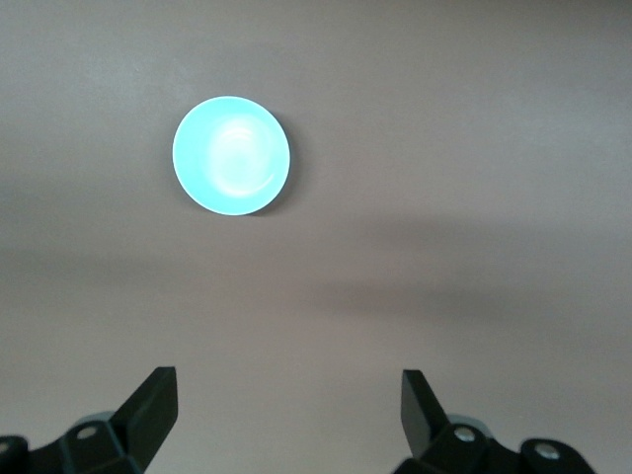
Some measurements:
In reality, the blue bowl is 4.8 in wide.
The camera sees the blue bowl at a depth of 16.7 in.
